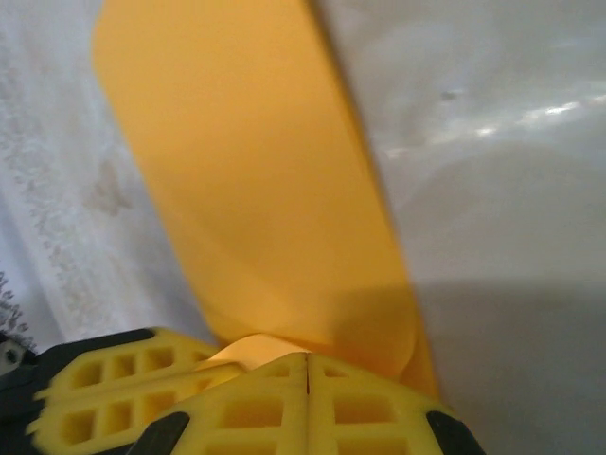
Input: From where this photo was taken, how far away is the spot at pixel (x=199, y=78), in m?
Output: In camera coordinates, the spot at pixel (x=199, y=78) has a depth of 0.098 m.
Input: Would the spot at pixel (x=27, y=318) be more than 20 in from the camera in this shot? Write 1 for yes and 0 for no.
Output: 1
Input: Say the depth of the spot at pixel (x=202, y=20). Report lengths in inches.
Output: From the viewpoint of this photo, the spot at pixel (x=202, y=20) is 3.5 in away.
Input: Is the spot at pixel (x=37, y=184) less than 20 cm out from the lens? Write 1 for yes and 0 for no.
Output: 0
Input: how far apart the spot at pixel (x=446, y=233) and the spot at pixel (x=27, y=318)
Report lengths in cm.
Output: The spot at pixel (x=446, y=233) and the spot at pixel (x=27, y=318) sit about 76.2 cm from each other.
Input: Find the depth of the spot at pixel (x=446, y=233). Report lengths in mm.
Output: The camera is separated from the spot at pixel (x=446, y=233) by 65 mm.
